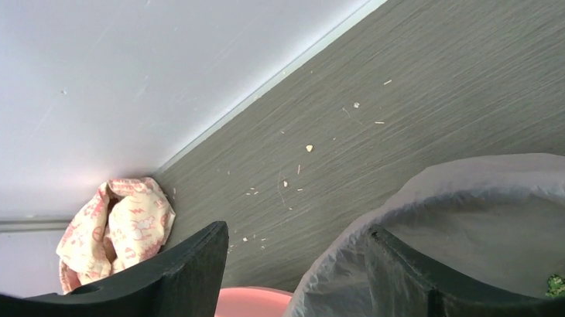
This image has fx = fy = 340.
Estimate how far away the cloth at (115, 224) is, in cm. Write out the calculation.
True size ≈ 24.7 cm
Opposite edges: (56, 251), (168, 201)
Size in the image = √((168 − 56)² + (251 − 201)²) = 123 px
Depth = focal length × true size ÷ size in the image = 340 × 24.7 ÷ 123 = 68.3 cm
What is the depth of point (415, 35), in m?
0.41
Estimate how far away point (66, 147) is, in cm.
57.1
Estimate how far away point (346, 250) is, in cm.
16.2
